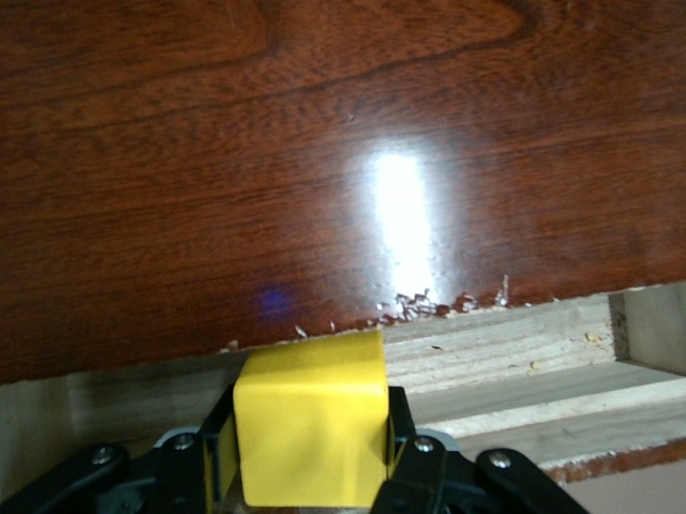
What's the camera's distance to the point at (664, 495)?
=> It's 31.1cm away.
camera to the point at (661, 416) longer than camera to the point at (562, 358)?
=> No.
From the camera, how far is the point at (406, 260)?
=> I'd estimate 13.6cm.
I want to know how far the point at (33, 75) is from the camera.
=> Somewhere near 12.5cm.
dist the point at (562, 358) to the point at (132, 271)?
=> It's about 22.4cm.
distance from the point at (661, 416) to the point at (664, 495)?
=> approx 19.0cm
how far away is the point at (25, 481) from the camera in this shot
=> Maybe 17.6cm.
